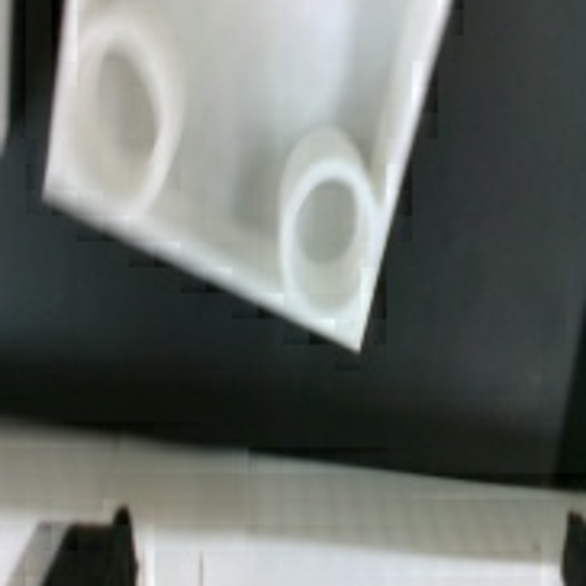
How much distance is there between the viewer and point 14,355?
196mm

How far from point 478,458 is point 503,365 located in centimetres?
2.6

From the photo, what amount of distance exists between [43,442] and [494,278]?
0.178m

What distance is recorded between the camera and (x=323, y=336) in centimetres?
20.0

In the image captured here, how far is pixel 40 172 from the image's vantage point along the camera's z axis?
18.2cm

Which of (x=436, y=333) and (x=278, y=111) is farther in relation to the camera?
(x=436, y=333)

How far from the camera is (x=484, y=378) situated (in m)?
0.208

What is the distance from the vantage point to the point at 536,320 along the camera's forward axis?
0.203 meters

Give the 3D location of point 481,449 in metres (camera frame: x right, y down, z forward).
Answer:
(0.080, 0.038, 0.215)

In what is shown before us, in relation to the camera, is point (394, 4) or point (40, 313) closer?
point (394, 4)

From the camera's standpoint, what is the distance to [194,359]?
7.87 inches

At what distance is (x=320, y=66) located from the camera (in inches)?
6.91

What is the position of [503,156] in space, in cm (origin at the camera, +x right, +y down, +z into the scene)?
(7.9, -2.9, 18.7)

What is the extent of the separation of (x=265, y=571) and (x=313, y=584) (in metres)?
0.018

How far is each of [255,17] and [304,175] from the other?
3.8cm

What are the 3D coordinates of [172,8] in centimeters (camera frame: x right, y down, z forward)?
(-4.0, -5.3, 17.0)

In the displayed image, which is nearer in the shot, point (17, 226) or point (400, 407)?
point (17, 226)

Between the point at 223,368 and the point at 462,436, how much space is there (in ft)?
0.331

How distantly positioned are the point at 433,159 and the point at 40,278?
14.6 centimetres

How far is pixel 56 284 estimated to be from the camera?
0.191 meters

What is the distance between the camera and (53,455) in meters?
0.196
